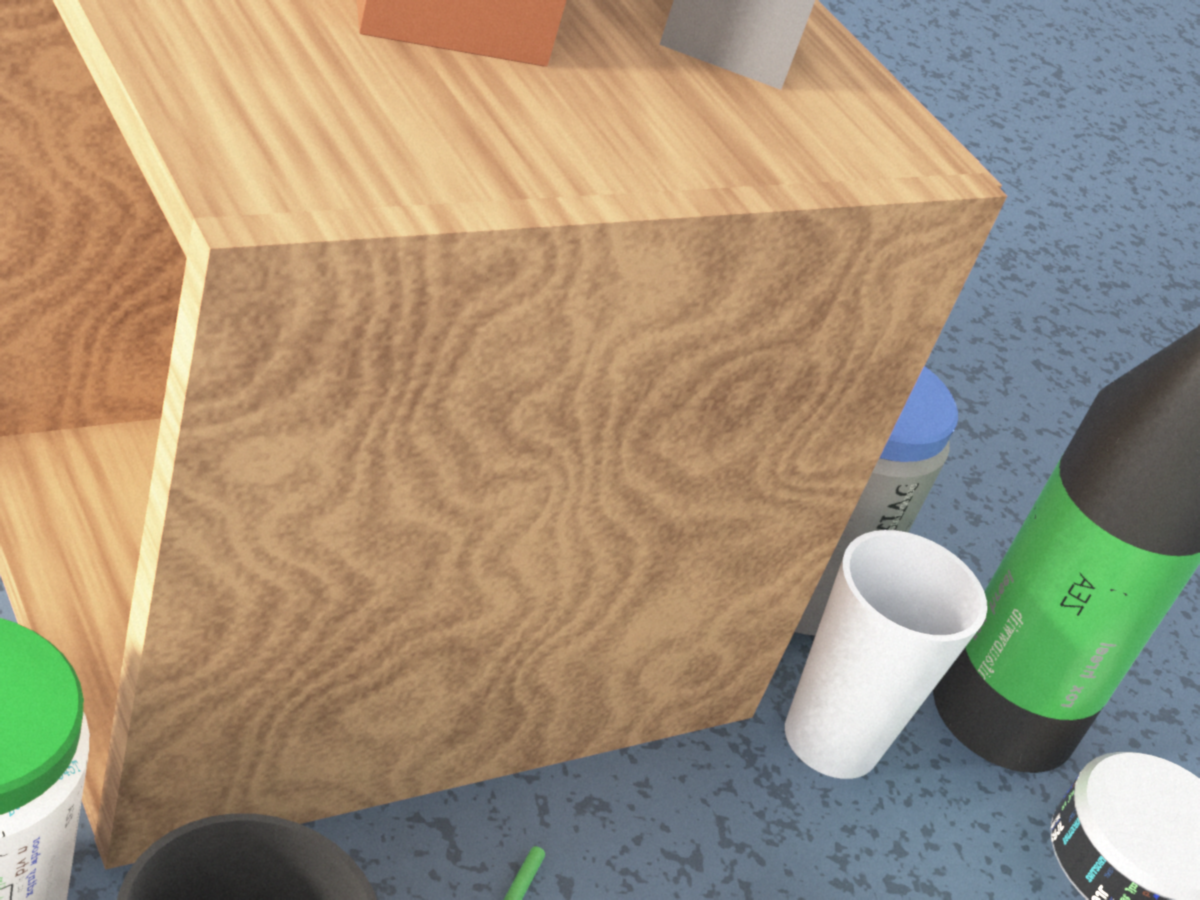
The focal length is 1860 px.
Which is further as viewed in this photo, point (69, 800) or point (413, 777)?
point (413, 777)

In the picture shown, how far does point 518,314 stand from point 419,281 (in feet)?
0.14

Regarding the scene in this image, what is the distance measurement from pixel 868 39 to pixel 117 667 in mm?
914

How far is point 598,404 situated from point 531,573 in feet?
0.28

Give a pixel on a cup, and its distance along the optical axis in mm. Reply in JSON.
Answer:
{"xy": [878, 655], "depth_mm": 803}

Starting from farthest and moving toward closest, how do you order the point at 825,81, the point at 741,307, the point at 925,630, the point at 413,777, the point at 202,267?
the point at 925,630 > the point at 413,777 > the point at 825,81 > the point at 741,307 > the point at 202,267

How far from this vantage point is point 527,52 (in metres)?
0.67

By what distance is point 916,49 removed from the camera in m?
1.49

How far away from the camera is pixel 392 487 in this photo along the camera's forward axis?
0.64 m

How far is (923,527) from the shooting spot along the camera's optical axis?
1.02 metres

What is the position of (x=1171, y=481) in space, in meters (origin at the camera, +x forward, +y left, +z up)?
(0.782, -0.241, -0.013)

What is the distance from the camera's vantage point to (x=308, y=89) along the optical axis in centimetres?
61.6

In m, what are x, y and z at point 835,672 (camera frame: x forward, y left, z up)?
(0.825, -0.105, -0.099)

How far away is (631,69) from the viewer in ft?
2.25

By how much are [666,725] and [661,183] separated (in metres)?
0.30

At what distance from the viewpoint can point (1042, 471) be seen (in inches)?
43.07

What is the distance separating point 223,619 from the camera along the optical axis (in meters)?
0.65

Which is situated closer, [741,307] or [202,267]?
[202,267]
